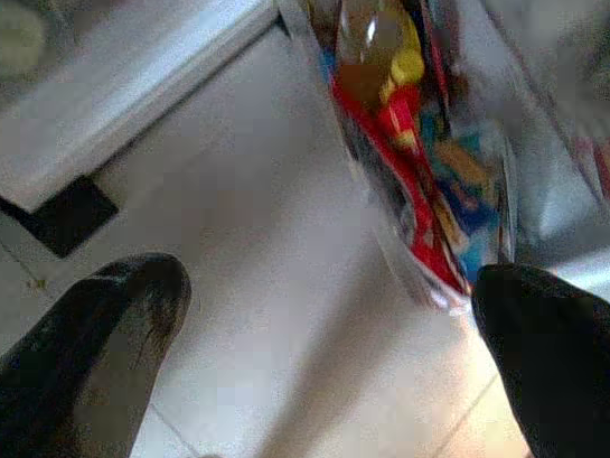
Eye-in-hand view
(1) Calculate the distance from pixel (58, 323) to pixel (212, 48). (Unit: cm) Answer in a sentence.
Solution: Pixel (58, 323) and pixel (212, 48) are 77.4 cm apart.
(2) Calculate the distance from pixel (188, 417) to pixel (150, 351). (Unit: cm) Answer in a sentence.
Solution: Pixel (188, 417) and pixel (150, 351) are 61.9 cm apart.
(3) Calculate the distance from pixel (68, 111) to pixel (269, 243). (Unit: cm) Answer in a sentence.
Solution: Pixel (68, 111) and pixel (269, 243) are 33.9 cm apart.
